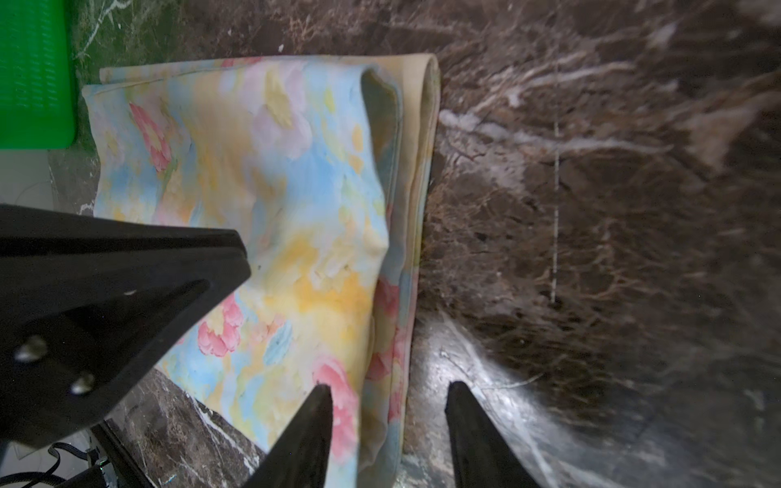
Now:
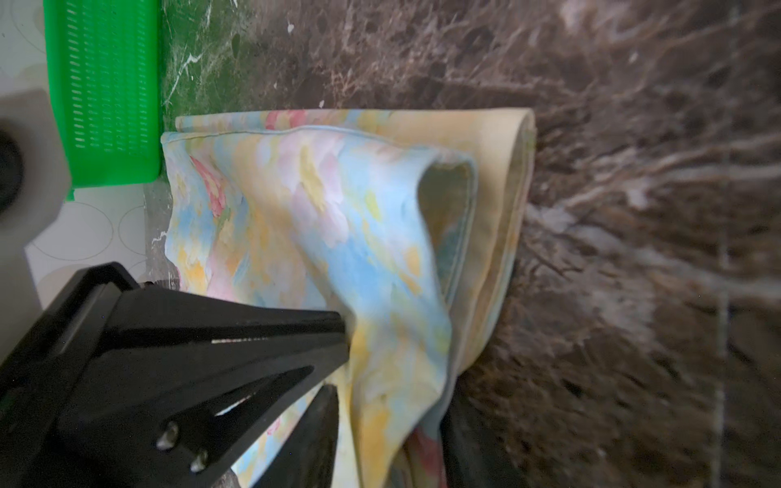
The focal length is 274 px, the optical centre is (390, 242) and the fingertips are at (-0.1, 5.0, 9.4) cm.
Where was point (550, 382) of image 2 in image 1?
[468, 237]
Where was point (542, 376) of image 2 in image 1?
[463, 235]
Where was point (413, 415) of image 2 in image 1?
[376, 268]
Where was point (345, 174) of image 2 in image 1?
[308, 82]
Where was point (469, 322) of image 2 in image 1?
[407, 209]
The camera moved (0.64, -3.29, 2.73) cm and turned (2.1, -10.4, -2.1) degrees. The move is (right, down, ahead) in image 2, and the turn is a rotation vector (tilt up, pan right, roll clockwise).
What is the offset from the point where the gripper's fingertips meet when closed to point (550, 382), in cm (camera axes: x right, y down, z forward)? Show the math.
In image 1: (468, 237)
Lens distortion: small
Corrected for the turn = (468, 237) rotated by (-2.1, 10.4, 2.1) degrees = (525, 251)
Shift in y = 251 - 382 = -131 px
Pixels from centre = 251 - 242 = 9 px
Depth = (focal length · move down - pixels from centre · move ahead) / shift = (274 · (-3.29) - 9 · 2.73) / (-131) = (-901.46 - 24.57) / (-131) = -926.03 / (-131) = 7.1 cm
Right of the camera ≈ 4.1 cm
Down from the camera ≈ 3.4 cm
From the fingertips = (right, down, depth) - fingertips = (4.1, 3.4, 7.1) - (-0.1, 5.0, 9.4) = (4.2, -1.6, -2.3) cm
Between the fingers? no
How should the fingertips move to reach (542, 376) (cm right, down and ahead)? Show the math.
In image 1: (463, 235)
Lens distortion: small
Corrected for the turn = (463, 235) rotated by (-2.1, 10.4, 2.1) degrees = (520, 249)
Shift in y = 249 - 376 = -127 px
Pixels from centre = 249 - 242 = 7 px
Depth = (focal length · move down - pixels from centre · move ahead) / shift = (274 · (-3.29) - 7 · 2.73) / (-127) = (-901.46 - 19.11) / (-127) = -920.57 / (-127) = 7.2 cm
Right of the camera ≈ 4.0 cm
Down from the camera ≈ 3.3 cm
From the fingertips = (right, down, depth) - fingertips = (4.0, 3.3, 7.2) - (-0.1, 5.0, 9.4) = (4.1, -1.7, -2.2) cm
Between the fingers? no
